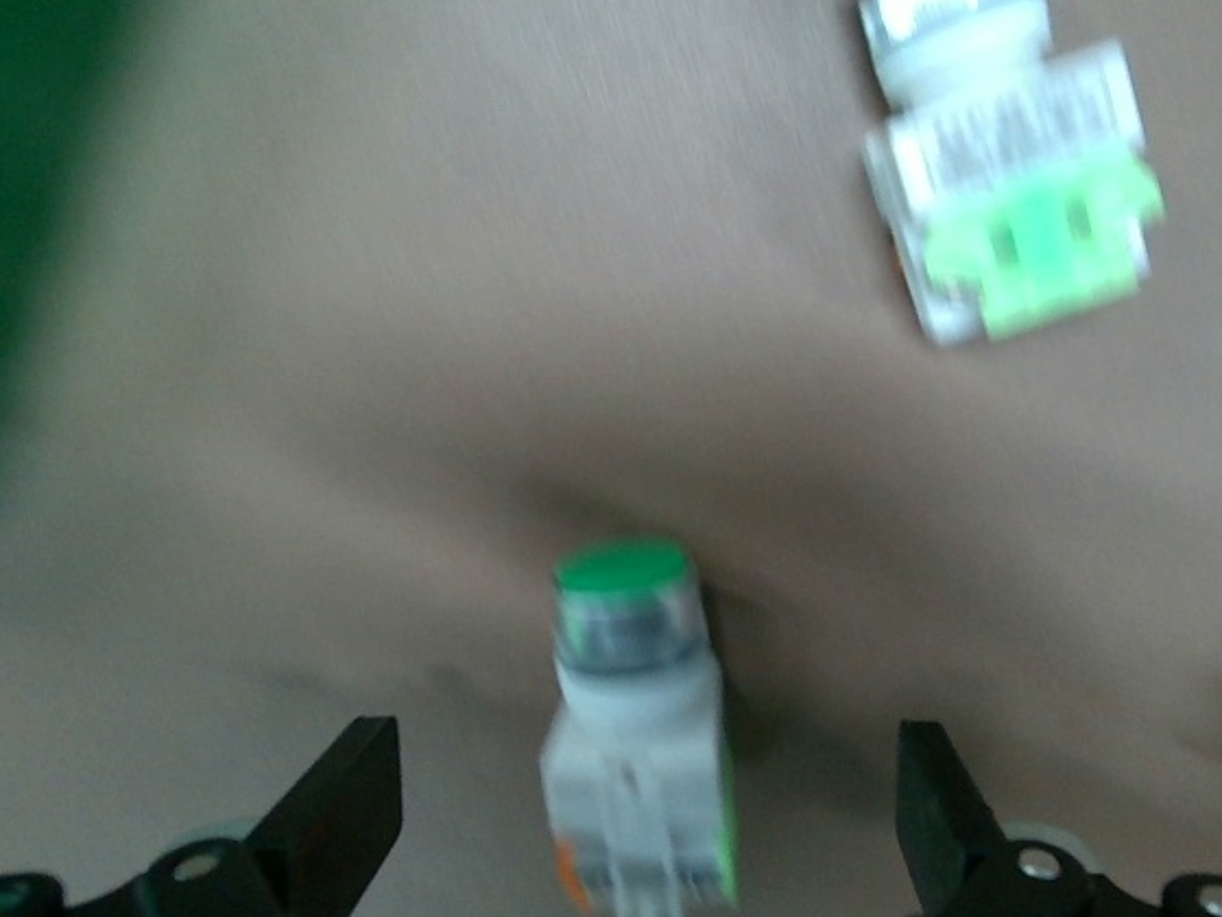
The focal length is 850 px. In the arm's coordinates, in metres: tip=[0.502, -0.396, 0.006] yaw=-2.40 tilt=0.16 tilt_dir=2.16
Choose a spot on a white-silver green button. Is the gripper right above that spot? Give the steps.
White-silver green button: at (633, 728)
Spot straight below the gripper: (652, 739)
Error right in the image: about -0.001 m
Error up in the image: about 0.013 m
Image right, in the arm's axes = (cos(yaw), sin(yaw)) = (cos(-2.40), sin(-2.40)) = (-0.737, -0.675)
Image up, in the arm's axes = (-sin(yaw), cos(yaw)) = (0.675, -0.737)
Move = error right * image right + error up * image up = -0.001 * (-0.737, -0.675) + 0.013 * (0.675, -0.737) = (0.010, -0.009) m
New position = tip + move = (0.502, -0.396) + (0.010, -0.009) = (0.512, -0.405) m
Distance to move = sqrt(0.010^2 + (-0.009)^2) = 0.013 m
Lined up (within 0.02 m)? 0.013 < 0.02, so yes
